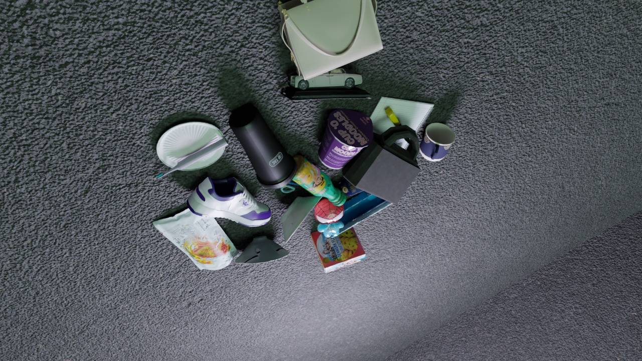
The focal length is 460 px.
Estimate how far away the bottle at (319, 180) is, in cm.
126.9
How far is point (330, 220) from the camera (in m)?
1.39
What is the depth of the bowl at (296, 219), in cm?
134.3
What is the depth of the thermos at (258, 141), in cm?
109.6
